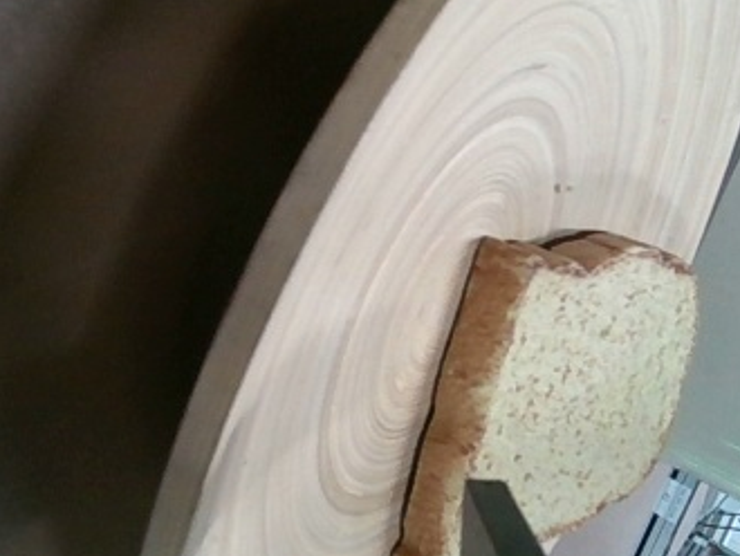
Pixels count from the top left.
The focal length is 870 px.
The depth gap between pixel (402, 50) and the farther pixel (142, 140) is 2.7 cm.
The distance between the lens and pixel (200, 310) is 17.9 cm.
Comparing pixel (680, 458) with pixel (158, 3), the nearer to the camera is pixel (158, 3).
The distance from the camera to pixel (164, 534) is 12.3 cm.
